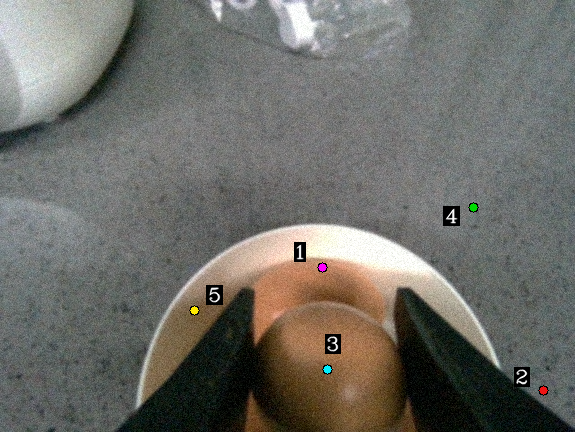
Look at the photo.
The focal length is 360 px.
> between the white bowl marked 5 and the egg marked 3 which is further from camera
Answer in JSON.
{"value": "white bowl"}
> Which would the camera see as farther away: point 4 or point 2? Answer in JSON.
{"value": "point 4"}
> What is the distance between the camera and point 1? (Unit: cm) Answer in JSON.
{"value_cm": 13.8}
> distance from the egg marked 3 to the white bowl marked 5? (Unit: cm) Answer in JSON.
{"value_cm": 6.6}
